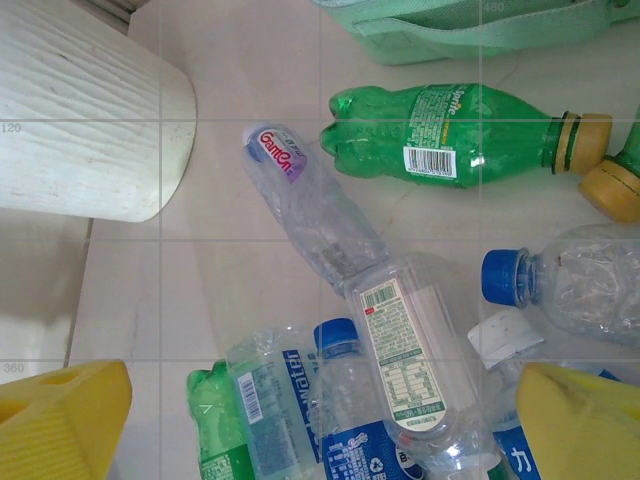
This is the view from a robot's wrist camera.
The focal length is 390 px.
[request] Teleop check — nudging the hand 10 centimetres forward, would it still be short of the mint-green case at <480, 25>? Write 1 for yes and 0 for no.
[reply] 1
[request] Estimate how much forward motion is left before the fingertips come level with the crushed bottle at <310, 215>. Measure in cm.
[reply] 18.4
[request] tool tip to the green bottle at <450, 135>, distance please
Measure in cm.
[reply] 16.2
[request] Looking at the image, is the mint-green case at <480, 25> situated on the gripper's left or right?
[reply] right
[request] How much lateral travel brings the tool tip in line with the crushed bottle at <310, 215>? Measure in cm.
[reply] left by 0.8
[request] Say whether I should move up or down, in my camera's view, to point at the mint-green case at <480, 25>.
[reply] up
